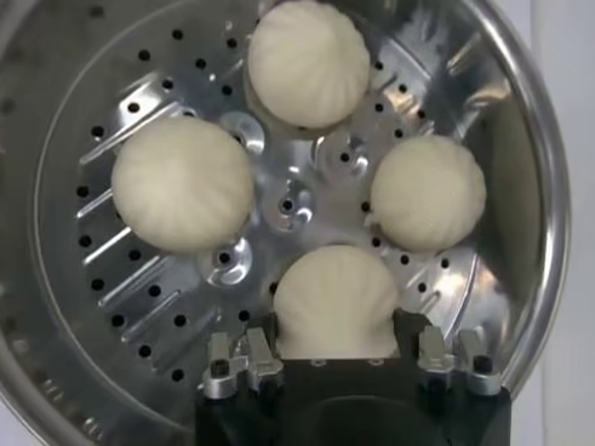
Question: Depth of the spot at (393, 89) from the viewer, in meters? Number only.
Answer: 0.269

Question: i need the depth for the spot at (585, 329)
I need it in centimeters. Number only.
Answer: 43.2

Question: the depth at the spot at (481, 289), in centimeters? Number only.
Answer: 25.3

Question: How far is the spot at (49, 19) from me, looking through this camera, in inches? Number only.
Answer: 7.5

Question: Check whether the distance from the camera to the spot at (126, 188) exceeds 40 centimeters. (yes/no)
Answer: no

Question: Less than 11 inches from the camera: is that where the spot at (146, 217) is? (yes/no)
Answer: yes

